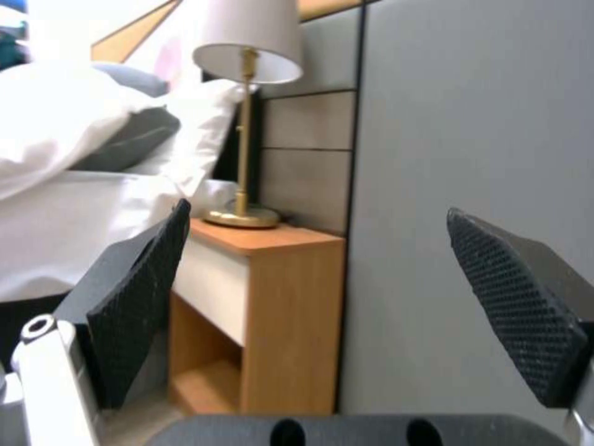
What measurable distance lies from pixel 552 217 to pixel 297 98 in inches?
27.57

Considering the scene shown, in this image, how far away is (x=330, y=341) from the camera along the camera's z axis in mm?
852

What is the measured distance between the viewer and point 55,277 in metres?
0.66

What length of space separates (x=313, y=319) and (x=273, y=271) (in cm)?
18.7

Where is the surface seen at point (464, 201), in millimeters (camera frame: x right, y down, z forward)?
(389, -33, 693)

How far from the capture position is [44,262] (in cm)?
64.7

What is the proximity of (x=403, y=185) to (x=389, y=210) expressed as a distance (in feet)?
0.20

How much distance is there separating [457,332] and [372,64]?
561 millimetres

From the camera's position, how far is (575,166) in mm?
575

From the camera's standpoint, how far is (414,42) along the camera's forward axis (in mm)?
744

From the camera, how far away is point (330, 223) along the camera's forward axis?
0.92m

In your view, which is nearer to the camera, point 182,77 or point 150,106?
point 150,106

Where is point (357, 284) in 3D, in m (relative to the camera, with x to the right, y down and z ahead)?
(0.174, 0.138, 0.876)

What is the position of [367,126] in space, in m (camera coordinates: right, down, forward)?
(0.195, -0.196, 0.834)

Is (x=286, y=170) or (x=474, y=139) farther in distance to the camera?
(x=286, y=170)

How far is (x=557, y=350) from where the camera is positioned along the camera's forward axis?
0.07m

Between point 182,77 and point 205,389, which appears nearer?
point 205,389

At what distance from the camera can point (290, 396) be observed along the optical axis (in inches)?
29.40

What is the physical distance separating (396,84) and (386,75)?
3.5 centimetres

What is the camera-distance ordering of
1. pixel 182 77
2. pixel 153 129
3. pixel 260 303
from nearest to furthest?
1. pixel 260 303
2. pixel 153 129
3. pixel 182 77

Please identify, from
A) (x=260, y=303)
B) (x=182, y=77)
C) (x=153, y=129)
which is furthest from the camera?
(x=182, y=77)

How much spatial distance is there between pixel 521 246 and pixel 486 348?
72.7cm

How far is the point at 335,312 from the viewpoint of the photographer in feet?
2.82
